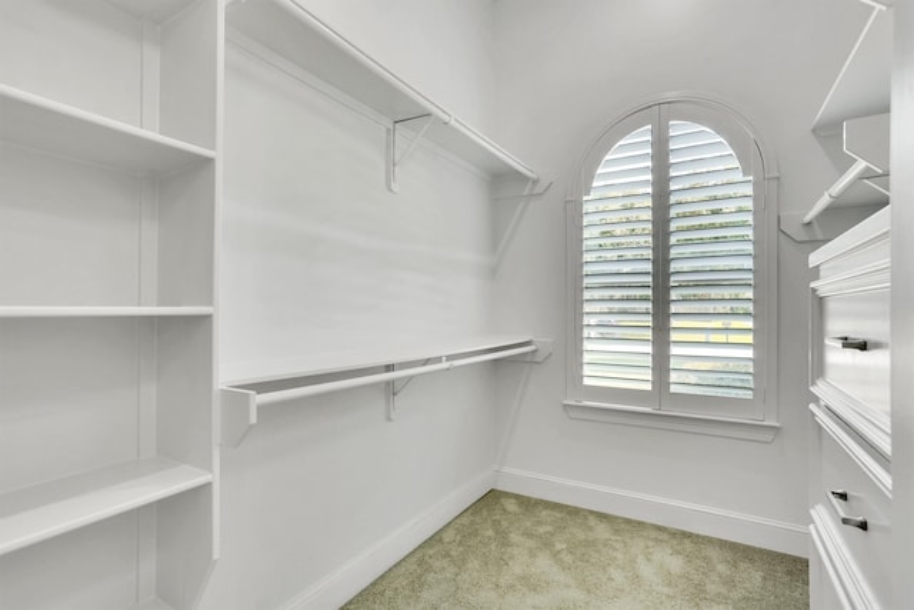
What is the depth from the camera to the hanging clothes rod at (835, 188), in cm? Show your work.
Edge pixels: (802, 224), (864, 162)
Physical size across the view ≈ 28.0 cm
Size in pixels = √((864 − 802)² + (224 − 162)²) = 88 px
Focal length ≈ 490 px
Depth = focal length × physical size / size in pixels = 490 × 28.0 / 88 = 155.9 cm
